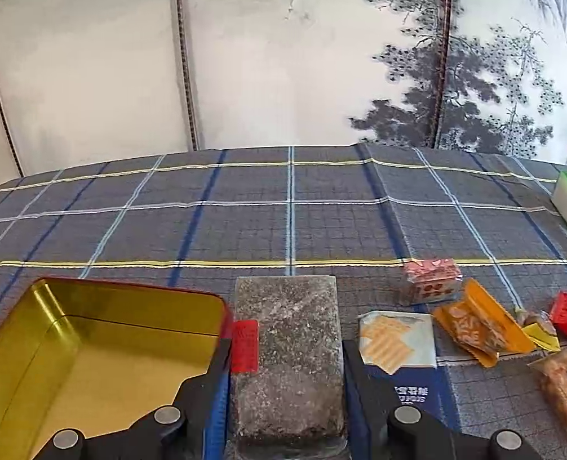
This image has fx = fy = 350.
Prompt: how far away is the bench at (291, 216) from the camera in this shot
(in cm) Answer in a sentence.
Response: The camera is separated from the bench at (291, 216) by 38.2 cm.

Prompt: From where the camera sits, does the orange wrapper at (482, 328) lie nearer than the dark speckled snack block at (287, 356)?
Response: No.

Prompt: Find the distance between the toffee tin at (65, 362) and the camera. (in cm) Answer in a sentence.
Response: From the lens, the toffee tin at (65, 362) is about 22.4 cm away.

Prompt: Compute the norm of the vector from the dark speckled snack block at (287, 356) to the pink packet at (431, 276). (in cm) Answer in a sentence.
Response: Going straight from the dark speckled snack block at (287, 356) to the pink packet at (431, 276) covers 19.3 cm.

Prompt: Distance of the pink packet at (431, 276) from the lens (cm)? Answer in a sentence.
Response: The depth of the pink packet at (431, 276) is 25.3 cm.

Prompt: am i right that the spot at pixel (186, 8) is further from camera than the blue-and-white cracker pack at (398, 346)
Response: Yes.

